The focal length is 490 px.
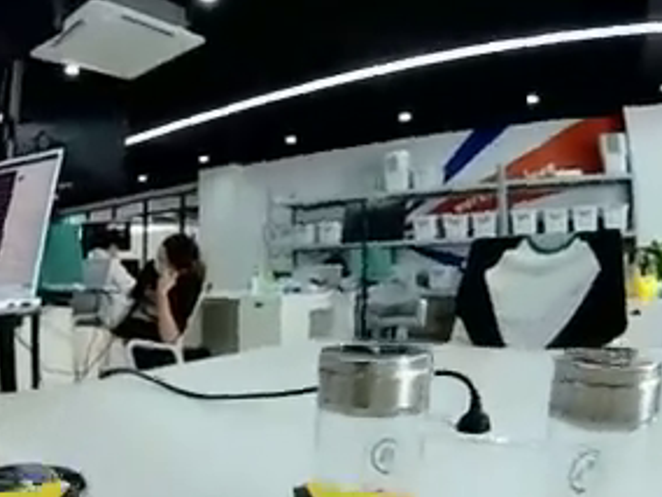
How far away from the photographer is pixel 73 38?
2.742 m

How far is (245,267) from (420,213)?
2.085m

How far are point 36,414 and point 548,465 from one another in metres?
0.506

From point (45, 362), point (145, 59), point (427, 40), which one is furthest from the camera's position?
point (427, 40)

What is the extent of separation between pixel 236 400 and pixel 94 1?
107.95 inches

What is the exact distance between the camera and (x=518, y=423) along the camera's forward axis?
0.481 m

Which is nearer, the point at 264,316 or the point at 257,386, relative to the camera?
the point at 257,386

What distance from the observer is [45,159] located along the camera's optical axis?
2.217 feet

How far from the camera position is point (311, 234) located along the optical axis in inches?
222.40

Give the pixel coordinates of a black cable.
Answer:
[215, 393]

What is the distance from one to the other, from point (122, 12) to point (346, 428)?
307.5 cm

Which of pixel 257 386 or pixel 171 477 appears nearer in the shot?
pixel 171 477

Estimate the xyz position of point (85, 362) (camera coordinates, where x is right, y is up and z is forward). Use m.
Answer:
(-1.127, -0.541, 2.044)

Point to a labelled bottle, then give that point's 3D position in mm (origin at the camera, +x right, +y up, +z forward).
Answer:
(374, 416), at (21, -70, 203)

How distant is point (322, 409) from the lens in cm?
22.0

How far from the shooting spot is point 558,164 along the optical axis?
4.651 m

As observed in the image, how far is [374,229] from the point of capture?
3.986 metres

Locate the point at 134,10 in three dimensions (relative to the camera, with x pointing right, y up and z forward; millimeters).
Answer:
(-1119, 1496, 2611)

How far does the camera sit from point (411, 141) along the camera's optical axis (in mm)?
5549
